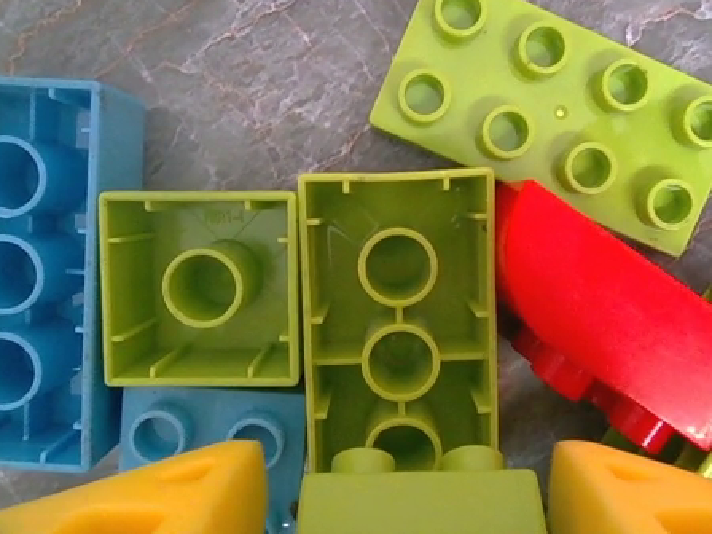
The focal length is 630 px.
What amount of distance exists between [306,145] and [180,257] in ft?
0.11

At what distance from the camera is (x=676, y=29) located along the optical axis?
117mm

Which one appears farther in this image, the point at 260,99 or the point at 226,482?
the point at 260,99

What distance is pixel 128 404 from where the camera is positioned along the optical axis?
0.11m

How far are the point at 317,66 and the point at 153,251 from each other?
0.153ft

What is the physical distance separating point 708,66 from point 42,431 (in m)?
0.14

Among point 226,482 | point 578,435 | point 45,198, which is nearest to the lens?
point 226,482

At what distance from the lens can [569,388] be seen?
0.323ft

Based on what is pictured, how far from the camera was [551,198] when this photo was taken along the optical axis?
92mm

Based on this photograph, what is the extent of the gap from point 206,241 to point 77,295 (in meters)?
0.03

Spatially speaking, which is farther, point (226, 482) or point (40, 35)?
point (40, 35)

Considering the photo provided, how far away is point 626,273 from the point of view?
0.300 ft

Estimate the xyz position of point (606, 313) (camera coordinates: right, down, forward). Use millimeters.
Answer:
(38, 7, 92)

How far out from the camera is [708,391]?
93mm

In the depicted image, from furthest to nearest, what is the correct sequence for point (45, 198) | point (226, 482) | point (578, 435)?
point (578, 435) > point (45, 198) > point (226, 482)

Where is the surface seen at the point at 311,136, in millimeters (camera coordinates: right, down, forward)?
(-9, -26, 123)

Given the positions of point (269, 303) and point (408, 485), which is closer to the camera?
point (408, 485)

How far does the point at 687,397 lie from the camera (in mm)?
93

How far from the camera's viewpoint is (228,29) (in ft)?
0.40

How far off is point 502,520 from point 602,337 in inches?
1.26

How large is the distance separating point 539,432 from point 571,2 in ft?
0.28

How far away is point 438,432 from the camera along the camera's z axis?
11.3cm

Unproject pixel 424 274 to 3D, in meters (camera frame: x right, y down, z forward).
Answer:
(0.011, 0.001, 0.103)
